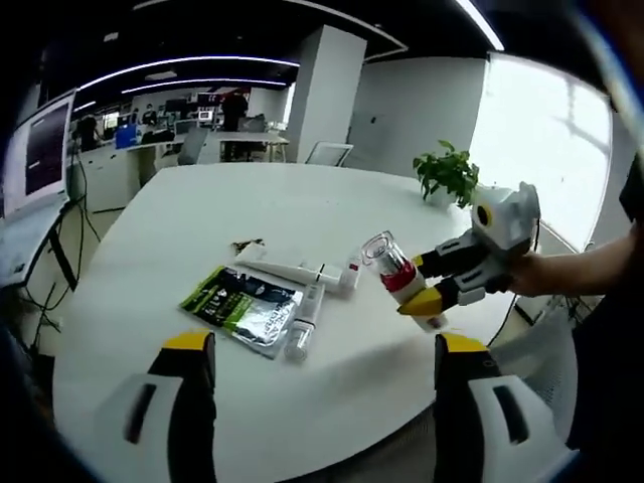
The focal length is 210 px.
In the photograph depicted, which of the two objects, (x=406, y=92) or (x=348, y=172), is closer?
(x=348, y=172)

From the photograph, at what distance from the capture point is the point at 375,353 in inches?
10.15

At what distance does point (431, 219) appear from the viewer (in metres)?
0.783

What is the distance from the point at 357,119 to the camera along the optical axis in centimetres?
339.6

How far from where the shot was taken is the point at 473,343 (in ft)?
0.264

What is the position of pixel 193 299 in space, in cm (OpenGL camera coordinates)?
(-19.9, -8.7, -26.6)

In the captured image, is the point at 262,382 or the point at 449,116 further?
the point at 449,116

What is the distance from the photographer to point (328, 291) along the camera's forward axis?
13.39 inches

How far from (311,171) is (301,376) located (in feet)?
3.200

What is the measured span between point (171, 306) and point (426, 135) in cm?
307.1

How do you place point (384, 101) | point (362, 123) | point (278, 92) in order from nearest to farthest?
point (384, 101), point (362, 123), point (278, 92)

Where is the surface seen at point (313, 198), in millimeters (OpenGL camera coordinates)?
(-43, 143, -701)

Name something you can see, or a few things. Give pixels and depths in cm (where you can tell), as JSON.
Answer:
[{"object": "white table", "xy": [201, 201], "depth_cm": 54.6}, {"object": "small clear bottle", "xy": [304, 324]}, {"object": "potted plant", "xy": [448, 173], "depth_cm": 84.7}, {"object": "white tube", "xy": [292, 269], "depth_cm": 34.6}]

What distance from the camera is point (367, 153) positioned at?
3.346 metres

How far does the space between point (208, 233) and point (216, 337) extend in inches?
10.44

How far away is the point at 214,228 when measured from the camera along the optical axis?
0.441 m

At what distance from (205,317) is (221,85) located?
671.4 cm

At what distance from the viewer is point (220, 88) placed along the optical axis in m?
4.327
